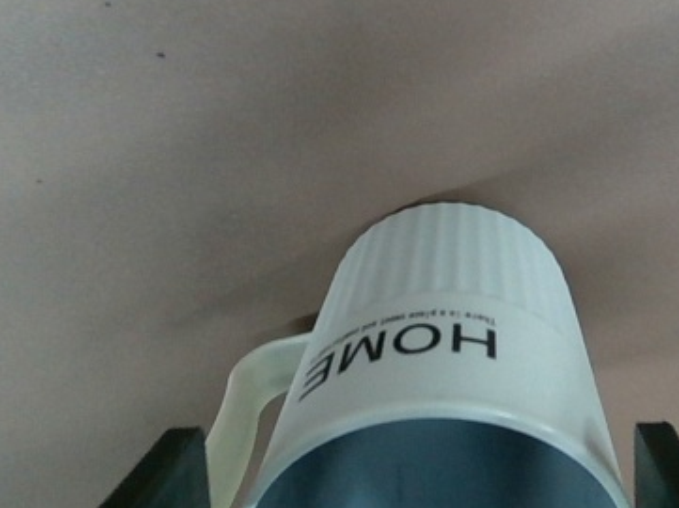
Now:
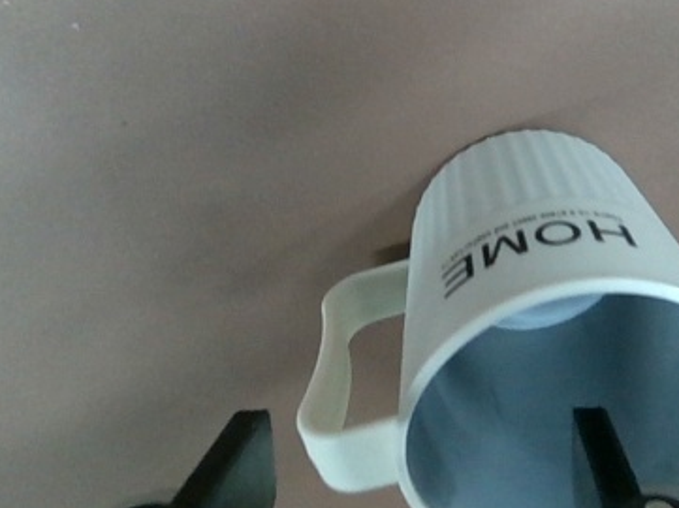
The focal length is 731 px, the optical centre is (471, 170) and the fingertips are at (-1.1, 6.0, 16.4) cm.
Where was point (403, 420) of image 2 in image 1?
out of view
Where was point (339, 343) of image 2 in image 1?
[244, 413]
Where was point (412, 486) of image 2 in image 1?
out of view
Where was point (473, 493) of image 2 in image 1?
out of view
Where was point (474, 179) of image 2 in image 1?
[371, 260]
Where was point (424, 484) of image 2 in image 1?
out of view
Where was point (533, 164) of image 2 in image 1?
[430, 248]
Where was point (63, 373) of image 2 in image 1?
out of view
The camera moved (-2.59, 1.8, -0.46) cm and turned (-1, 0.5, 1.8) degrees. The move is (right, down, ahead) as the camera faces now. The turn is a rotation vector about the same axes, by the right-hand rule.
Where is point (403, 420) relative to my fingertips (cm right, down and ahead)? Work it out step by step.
In image 1: out of view, so can't triangulate
Depth by eye ≈ 14.5 cm
Right of the camera = (x - centre x) * depth / focal length = (403 - 471) * 14.5 / 731 = -1.3 cm
Down from the camera = (y - centre y) * depth / focal length = (420 - 170) * 14.5 / 731 = 5.0 cm
From the fingertips = (right, down, depth) - fingertips = (-1.3, 5.0, 14.5) - (-1.1, 6.0, 16.4) = (-0.2, -1.0, -1.9) cm
Between the fingers? maybe
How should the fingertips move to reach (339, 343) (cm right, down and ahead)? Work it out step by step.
In image 1: (244, 413)
Lens distortion: small
Without the rotation = (244, 413) rotated by (1, -0.5, -1.8) degrees = (246, 407)
Parallax in x = 246 - 339 = -93 px
Pixels from centre = 246 - 471 = -225 px
Depth = (focal length * move right - pixels from centre * move ahead) / parallax = (731 * (-2.59) - (-225) * (-0.46)) / (-93) = (-1893.29 - 103.5) / (-93) = -1996.79 / (-93) = 21.5 cm
Right of the camera = (x - centre x) * depth / focal length = (339 - 471) * 21.5 / 731 = -3.9 cm
Down from the camera = (y - centre y) * depth / focal length = (343 - 170) * 21.5 / 731 = 5.1 cm
From the fingertips = (right, down, depth) - fingertips = (-3.9, 5.1, 21.5) - (-1.1, 6.0, 16.4) = (-2.8, -0.9, 5.1) cm
Between the fingers? no
